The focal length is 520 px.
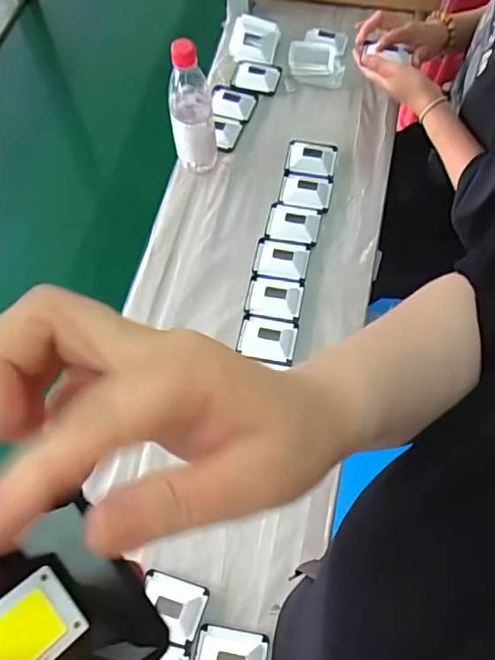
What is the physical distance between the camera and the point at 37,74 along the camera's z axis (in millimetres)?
1383

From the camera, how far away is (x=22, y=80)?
1370 millimetres

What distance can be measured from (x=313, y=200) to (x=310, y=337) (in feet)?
0.820

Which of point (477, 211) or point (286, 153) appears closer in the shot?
point (477, 211)

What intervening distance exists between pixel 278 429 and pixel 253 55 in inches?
40.99

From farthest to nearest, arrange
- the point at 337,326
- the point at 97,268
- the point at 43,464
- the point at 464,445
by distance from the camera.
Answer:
the point at 97,268 > the point at 337,326 > the point at 464,445 > the point at 43,464

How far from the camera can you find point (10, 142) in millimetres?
1503

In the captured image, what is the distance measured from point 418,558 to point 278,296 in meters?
0.588

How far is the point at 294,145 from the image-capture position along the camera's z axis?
3.093 ft

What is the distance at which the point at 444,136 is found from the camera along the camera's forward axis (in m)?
0.863

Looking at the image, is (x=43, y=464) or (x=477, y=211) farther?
(x=477, y=211)

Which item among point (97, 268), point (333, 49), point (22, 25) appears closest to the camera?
point (333, 49)

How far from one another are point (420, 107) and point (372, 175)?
0.114 meters

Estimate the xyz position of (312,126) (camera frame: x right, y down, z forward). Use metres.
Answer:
(0.114, -0.322, 0.983)

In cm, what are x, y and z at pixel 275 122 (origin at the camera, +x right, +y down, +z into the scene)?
(5.0, -32.4, 97.4)

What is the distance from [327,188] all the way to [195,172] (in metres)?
0.216

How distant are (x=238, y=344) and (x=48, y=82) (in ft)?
3.304

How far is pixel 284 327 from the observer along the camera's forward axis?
0.762 m

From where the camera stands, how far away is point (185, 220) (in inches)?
34.47

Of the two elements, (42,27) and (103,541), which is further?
(42,27)

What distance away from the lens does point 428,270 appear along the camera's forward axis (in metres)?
1.031

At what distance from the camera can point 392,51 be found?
93.3cm

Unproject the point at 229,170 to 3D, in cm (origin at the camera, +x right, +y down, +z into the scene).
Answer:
(-2.7, -23.6, 92.4)
